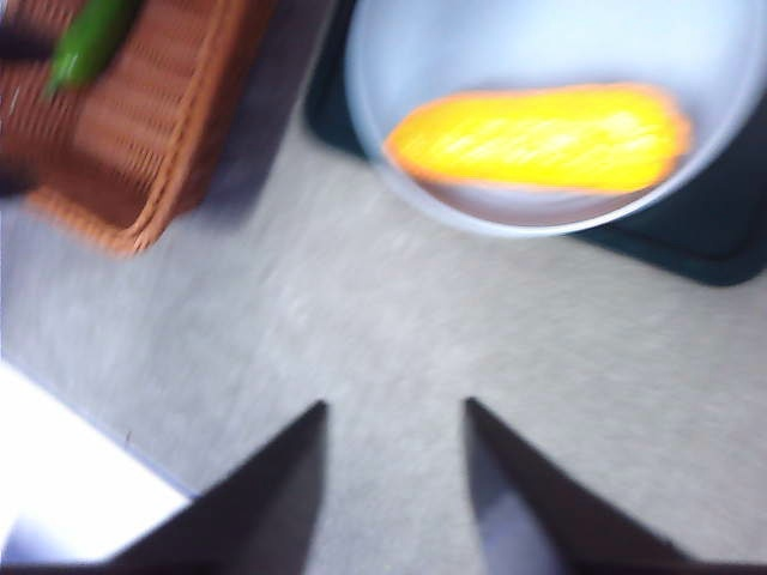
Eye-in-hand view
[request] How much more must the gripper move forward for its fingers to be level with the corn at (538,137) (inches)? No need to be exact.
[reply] 6 in
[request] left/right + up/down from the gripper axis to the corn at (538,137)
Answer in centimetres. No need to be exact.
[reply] right by 6 cm / up by 5 cm
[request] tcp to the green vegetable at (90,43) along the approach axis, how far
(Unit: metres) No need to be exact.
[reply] 0.30 m
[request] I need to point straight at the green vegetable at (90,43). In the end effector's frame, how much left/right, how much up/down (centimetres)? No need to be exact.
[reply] left by 21 cm / up by 9 cm
